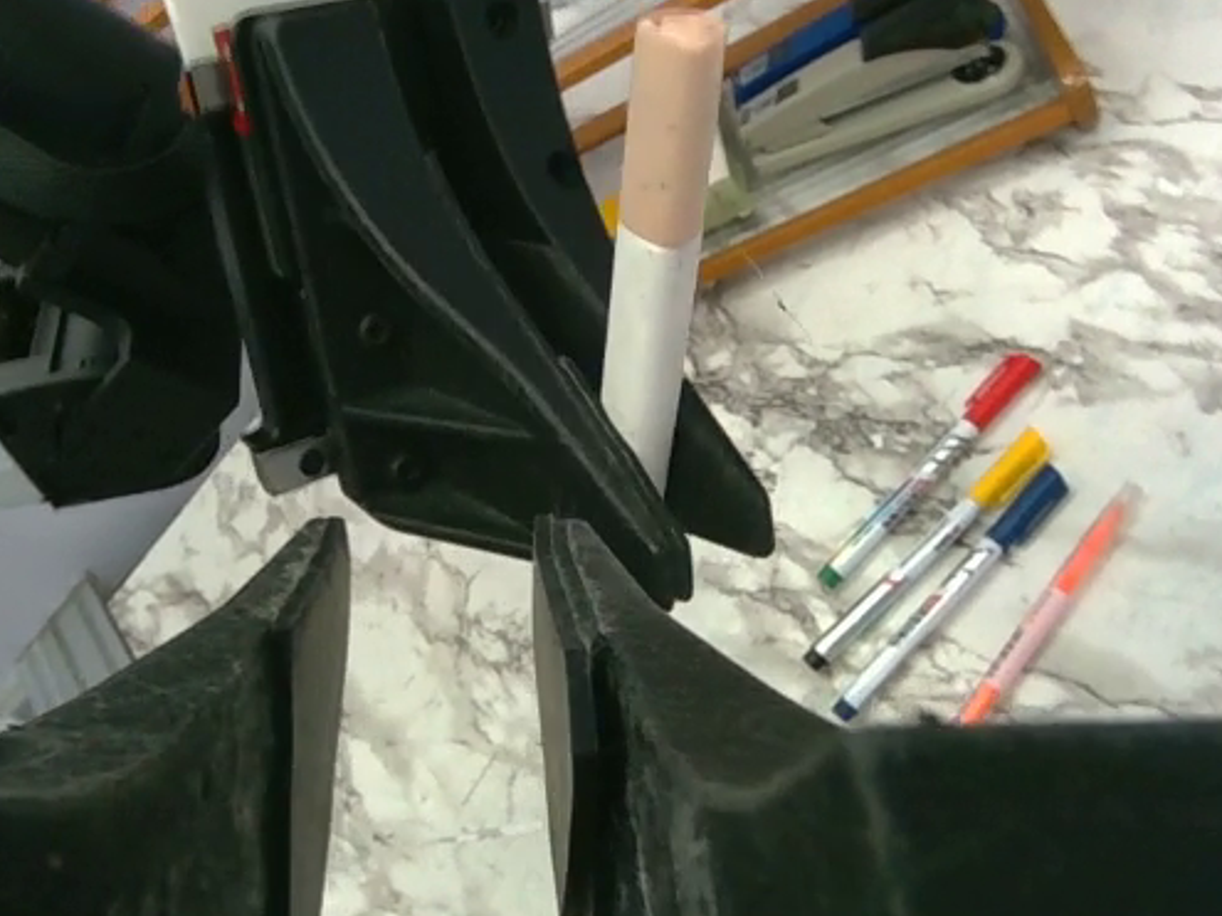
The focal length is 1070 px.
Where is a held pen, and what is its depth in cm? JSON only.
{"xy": [657, 277], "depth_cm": 15.4}
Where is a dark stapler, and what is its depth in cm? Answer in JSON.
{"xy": [872, 40], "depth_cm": 57.3}
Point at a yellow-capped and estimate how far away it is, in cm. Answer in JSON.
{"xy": [951, 532], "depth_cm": 47.3}
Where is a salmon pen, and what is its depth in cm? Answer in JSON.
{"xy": [1047, 608], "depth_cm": 43.5}
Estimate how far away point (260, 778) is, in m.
0.100
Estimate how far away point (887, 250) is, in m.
0.580
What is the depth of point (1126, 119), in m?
0.535
